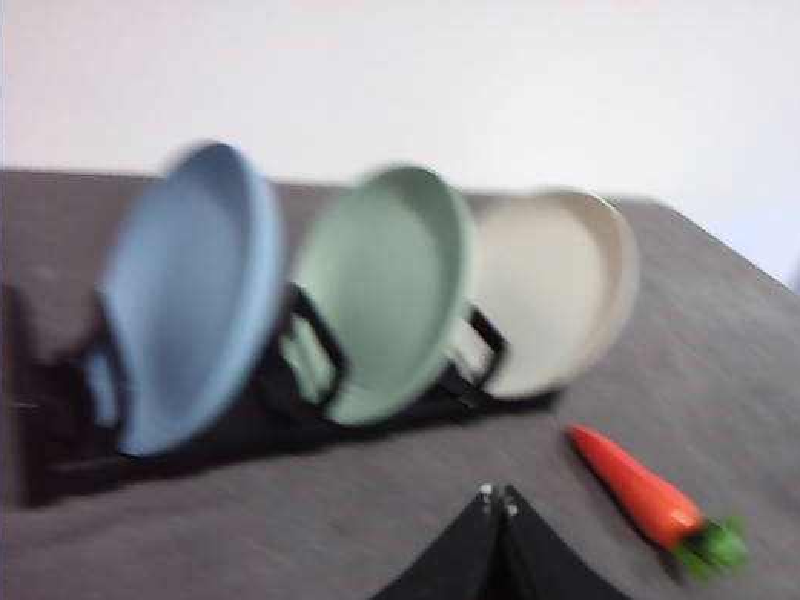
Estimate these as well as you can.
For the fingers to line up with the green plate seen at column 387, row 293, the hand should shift 8.8cm to the left.
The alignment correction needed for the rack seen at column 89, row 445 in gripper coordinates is 24.5cm to the left and 11.8cm down.
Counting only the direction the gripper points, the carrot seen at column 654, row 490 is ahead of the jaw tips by 35.0cm.
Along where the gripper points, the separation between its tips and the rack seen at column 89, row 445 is 26.2cm.
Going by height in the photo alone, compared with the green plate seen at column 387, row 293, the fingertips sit lower.
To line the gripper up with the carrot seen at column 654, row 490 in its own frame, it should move 11.9cm to the right and 20.0cm down.
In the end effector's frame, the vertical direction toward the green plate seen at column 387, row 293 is down.
